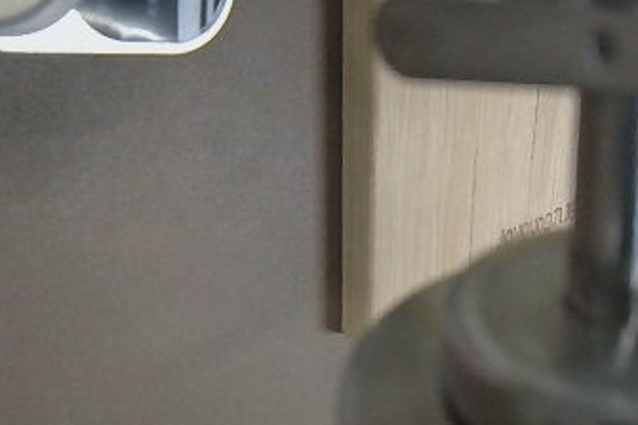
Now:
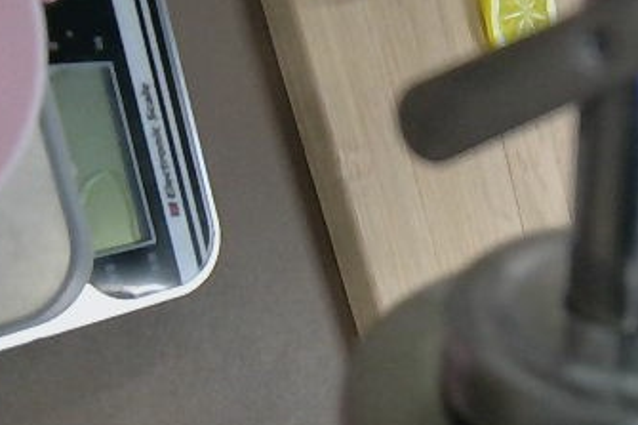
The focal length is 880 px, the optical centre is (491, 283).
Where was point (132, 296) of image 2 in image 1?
[119, 37]
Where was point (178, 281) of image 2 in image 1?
[174, 36]
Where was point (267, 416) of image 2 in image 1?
[224, 214]
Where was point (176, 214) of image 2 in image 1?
out of view
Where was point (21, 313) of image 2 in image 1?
out of view
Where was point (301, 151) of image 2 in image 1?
out of view
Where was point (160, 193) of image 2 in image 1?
out of view
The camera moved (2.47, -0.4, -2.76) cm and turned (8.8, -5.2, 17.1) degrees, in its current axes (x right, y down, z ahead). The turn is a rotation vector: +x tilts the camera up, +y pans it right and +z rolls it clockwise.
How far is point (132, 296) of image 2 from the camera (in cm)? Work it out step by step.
In image 1: (119, 37)
Lens distortion: small
With the camera's turn undone = (119, 37) rotated by (-8.8, 5.2, -17.1) degrees = (183, 283)
Disparity in x = 183 - 132 = 51 px
Pixels from centre = 183 - 491 = -308 px
Depth = (focal length × move right - pixels from centre × move ahead) / disparity = (880 × 2.47 - (-308) × (-2.76)) / 51 = (2173.6 - 850.08) / 51 = 1323.52 / 51 = 26.0 cm
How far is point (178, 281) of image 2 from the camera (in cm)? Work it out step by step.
In image 1: (174, 36)
Lens distortion: small
With the camera's turn undone = (174, 36) rotated by (-8.8, 5.2, -17.1) degrees = (231, 266)
Disparity in x = 231 - 178 = 53 px
Pixels from centre = 231 - 491 = -260 px
Depth = (focal length × move right - pixels from centre × move ahead) / disparity = (880 × 2.47 - (-260) × (-2.76)) / 53 = (2173.6 - 717.6) / 53 = 1456 / 53 = 27.5 cm
